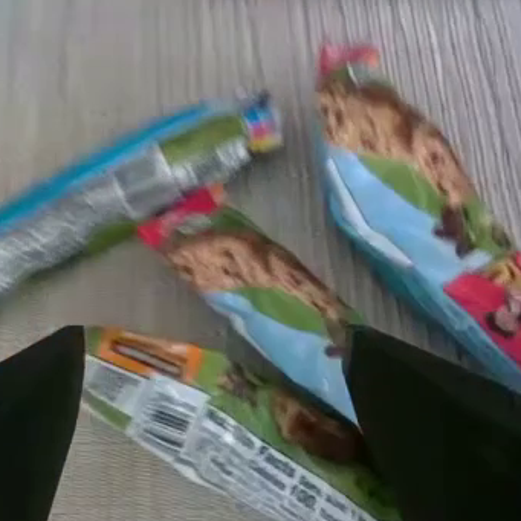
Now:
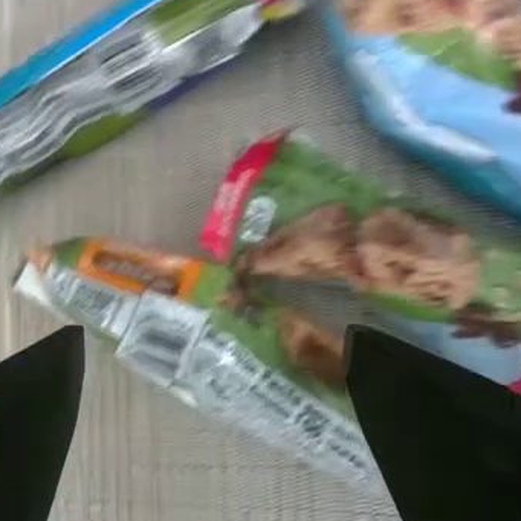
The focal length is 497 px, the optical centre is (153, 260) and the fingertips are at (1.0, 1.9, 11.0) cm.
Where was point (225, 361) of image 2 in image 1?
[225, 438]
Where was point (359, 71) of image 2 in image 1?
[328, 175]
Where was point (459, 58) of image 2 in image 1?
[403, 185]
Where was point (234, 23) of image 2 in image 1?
[228, 149]
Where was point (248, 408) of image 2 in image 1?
[246, 482]
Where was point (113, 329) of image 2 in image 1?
[124, 409]
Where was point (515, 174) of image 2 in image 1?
[424, 284]
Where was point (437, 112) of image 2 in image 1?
[380, 223]
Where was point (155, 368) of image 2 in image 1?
[160, 446]
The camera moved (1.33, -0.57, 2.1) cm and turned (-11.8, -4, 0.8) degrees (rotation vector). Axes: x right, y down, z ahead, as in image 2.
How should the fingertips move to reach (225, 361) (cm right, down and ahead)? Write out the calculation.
Same point in image 1: (225, 438)
Lens distortion: small
With the camera's turn undone = (225, 438) rotated by (11.8, 4, -0.8) degrees = (258, 329)
Shift in x = 258 - 225 = 33 px
Pixels from centre = 258 - 153 = 105 px
Depth = (focal length × move right - pixels from centre × move ahead) / shift = (497 × 1.33 - 105 × 2.1) / 33 = (661.01 - 220.5) / 33 = 440.51 / 33 = 13.3 cm
Right of the camera = (x - centre x) × depth / focal length = (225 - 153) × 13.3 / 497 = 1.9 cm
Down from the camera = (y - centre y) × depth / focal length = (361 - 260) × 13.3 / 497 = 2.7 cm
Offset = (right, down, depth) - fingertips = (1.9, 2.7, 13.3) - (1.0, 1.9, 11.0) = (0.9, 0.8, 2.3) cm
If I closed now, would that point be between the fingertips? no
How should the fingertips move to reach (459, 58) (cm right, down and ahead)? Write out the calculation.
Same point in image 1: (403, 185)
Lens distortion: small
With the camera's turn undone = (403, 185) rotated by (11.8, 4, -0.8) degrees = (462, 66)
Shift in y = 66 - 58 = 8 px, too small to triangulate
Depth ≈ 12.0 cm
Right of the camera = (x - centre x) × depth / focal length = (459 - 153) × 12.0 / 497 = 7.4 cm
Down from the camera = (y - centre y) × depth / focal length = (58 - 260) × 12.0 / 497 = -4.9 cm
Offset = (right, down, depth) - fingertips = (7.4, -4.9, 12.0) - (1.0, 1.9, 11.0) = (6.4, -6.8, 1.0) cm
If I closed now, would that point be between the fingertips? no
